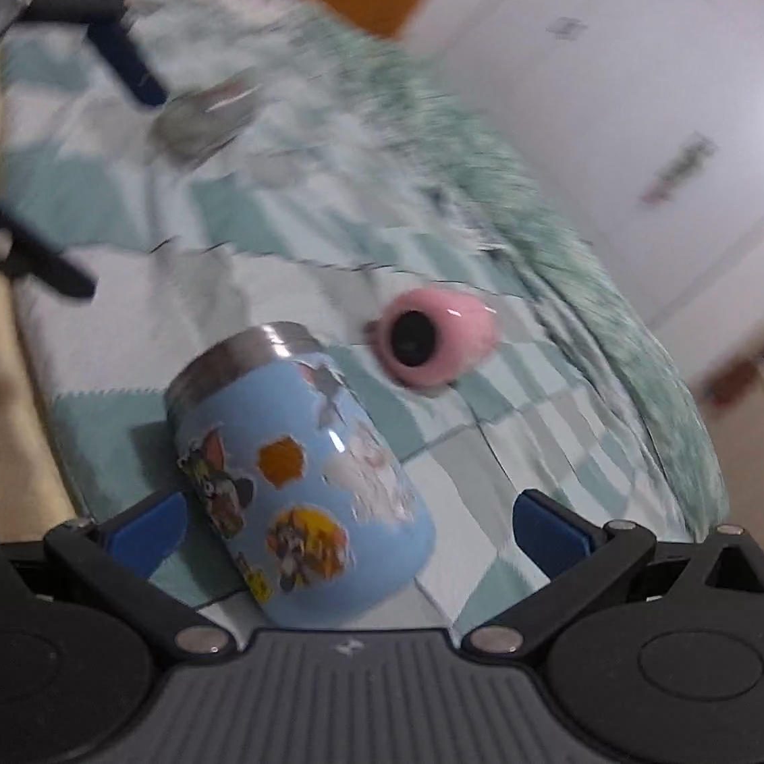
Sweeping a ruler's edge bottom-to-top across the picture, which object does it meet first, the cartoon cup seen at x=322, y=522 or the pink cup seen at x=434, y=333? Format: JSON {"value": "the cartoon cup"}
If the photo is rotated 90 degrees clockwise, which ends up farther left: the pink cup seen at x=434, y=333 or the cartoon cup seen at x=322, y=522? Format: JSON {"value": "the cartoon cup"}
